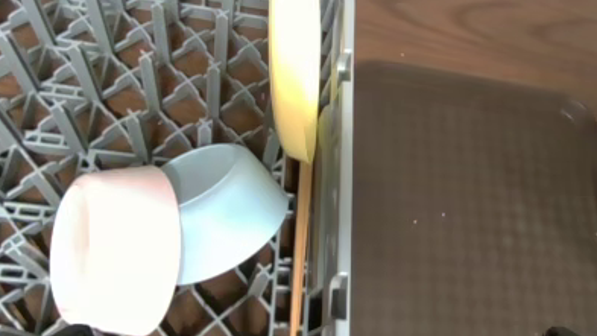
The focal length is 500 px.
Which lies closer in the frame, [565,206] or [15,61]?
[15,61]

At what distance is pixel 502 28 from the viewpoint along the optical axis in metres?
0.593

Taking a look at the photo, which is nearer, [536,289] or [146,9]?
[536,289]

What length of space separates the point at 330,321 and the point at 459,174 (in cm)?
23.8

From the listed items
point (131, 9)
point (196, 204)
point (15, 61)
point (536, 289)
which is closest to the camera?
point (196, 204)

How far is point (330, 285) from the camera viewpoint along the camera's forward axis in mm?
342

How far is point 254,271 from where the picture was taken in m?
0.413

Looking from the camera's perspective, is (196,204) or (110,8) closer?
(196,204)

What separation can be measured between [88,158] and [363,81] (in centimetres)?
27.8

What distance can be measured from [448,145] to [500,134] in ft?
0.213

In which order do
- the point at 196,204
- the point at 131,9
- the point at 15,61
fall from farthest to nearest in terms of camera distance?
the point at 131,9 > the point at 15,61 > the point at 196,204

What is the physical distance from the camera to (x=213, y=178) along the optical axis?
331mm

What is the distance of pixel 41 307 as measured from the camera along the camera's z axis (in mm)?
374

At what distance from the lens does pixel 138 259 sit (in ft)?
0.976

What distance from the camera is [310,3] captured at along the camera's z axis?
0.323 metres

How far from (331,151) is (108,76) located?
0.231m

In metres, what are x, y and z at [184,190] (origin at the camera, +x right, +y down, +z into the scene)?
(-0.074, 0.015, 0.325)

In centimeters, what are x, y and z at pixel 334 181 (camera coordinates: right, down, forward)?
(2.8, 1.1, 37.7)

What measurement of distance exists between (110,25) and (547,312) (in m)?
0.504

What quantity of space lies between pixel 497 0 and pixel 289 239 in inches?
16.25

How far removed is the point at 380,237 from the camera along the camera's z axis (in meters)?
0.454

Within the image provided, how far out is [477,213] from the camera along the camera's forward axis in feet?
1.581

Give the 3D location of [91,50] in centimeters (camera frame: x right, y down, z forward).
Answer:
(-19.6, -11.1, 47.6)
